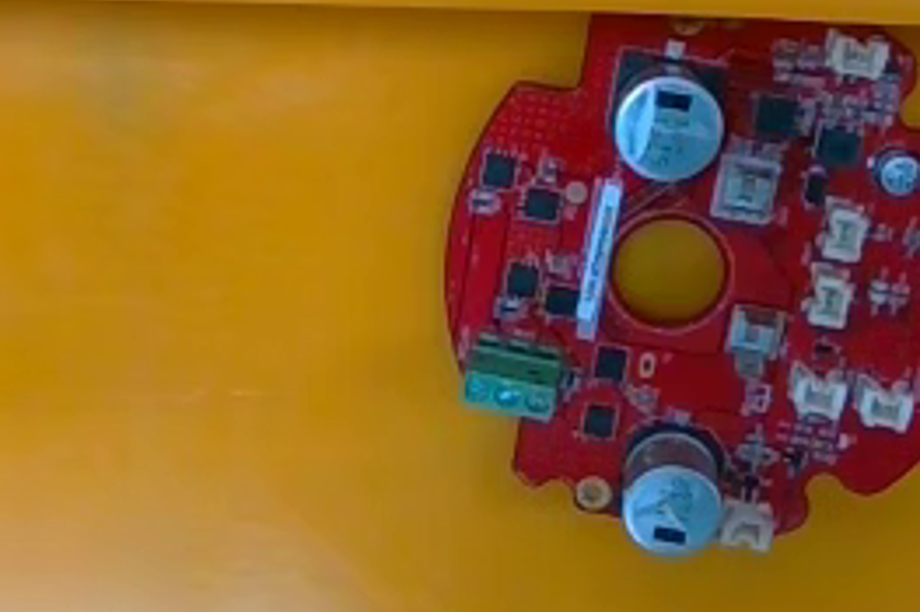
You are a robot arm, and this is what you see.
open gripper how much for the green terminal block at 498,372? 0.016 meters
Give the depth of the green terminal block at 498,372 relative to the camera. 0.226 meters
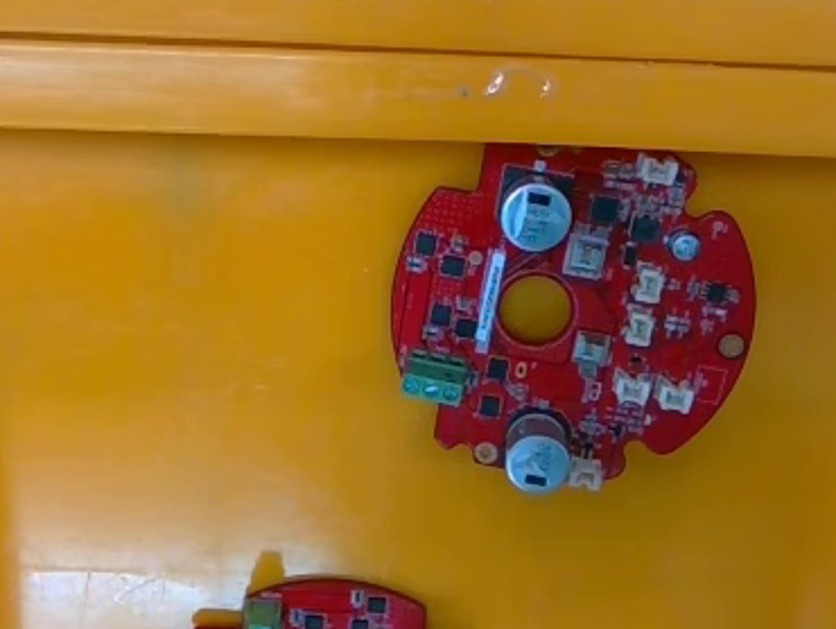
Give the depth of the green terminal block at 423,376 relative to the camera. 0.225 meters
